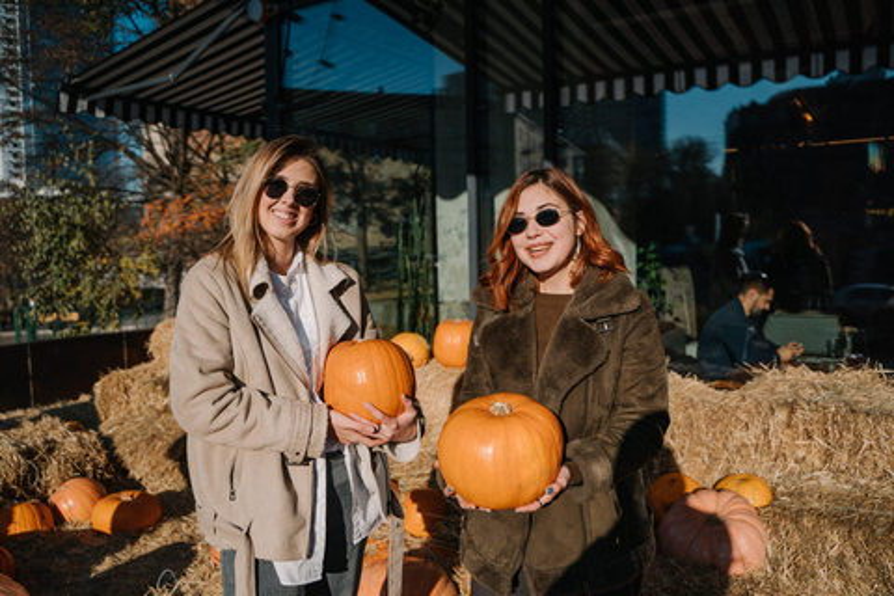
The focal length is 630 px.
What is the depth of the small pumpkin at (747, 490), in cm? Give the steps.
Endpoints: (720, 479), (772, 502)
True span ~ 31.8 cm
Span in pixels = sqrt((772 - 720)**2 + (502 - 479)**2) = 57 px
Distance from the camera = focal length * true span / span in pixels = 630 * 31.8 / 57 = 351.5 cm
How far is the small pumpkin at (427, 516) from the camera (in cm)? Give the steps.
Endpoints: (424, 488), (424, 538)
True span ~ 28.6 cm
Span in pixels = 538 - 488 = 50 px
Distance from the camera = focal length * true span / span in pixels = 630 * 28.6 / 50 = 360.4 cm
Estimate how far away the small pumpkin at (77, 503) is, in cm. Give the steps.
Endpoints: (89, 477), (62, 521)
True span ~ 34.4 cm
Span in pixels = sqrt((89 - 62)**2 + (521 - 477)**2) = 52 px
Distance from the camera = focal length * true span / span in pixels = 630 * 34.4 / 52 = 416.8 cm
